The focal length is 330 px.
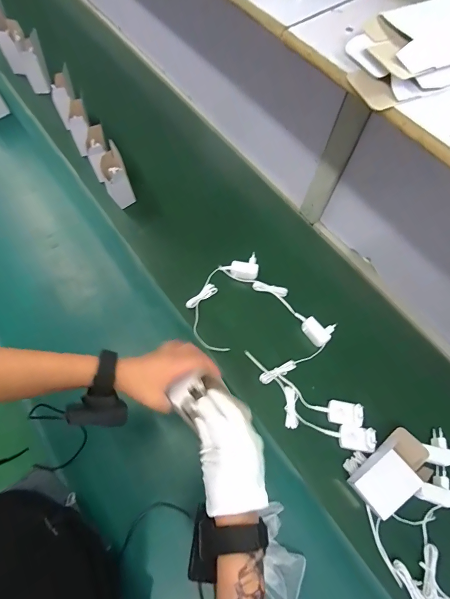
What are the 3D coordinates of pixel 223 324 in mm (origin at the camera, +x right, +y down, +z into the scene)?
(-5, 63, 825)

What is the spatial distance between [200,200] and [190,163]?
121 millimetres

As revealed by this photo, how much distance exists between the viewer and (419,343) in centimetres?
71.9

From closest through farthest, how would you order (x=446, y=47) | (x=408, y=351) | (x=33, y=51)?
1. (x=446, y=47)
2. (x=408, y=351)
3. (x=33, y=51)

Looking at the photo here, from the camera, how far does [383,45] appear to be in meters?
0.35

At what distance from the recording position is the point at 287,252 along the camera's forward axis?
0.93m

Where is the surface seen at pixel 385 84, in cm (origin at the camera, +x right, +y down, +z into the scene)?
(16.5, -22.1, 34.1)

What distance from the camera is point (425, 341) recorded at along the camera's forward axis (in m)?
0.71

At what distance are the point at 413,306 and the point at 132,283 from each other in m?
0.65

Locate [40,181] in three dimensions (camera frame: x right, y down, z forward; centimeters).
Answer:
(-50.8, -32.4, 88.3)

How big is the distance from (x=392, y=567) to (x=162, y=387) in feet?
1.59

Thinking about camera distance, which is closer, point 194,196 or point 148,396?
point 148,396

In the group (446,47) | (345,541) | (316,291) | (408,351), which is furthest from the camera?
(316,291)

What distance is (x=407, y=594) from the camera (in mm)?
528

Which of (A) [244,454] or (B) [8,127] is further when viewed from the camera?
(B) [8,127]

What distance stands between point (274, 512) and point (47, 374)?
43.5 cm

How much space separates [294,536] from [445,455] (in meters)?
0.32

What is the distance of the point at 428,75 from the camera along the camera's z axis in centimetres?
33.5

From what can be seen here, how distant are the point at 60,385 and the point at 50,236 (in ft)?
1.64

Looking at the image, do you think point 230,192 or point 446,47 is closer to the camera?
point 446,47

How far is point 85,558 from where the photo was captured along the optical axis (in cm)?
46.1

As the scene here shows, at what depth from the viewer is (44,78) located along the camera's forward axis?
103.4 cm

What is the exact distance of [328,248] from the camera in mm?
823
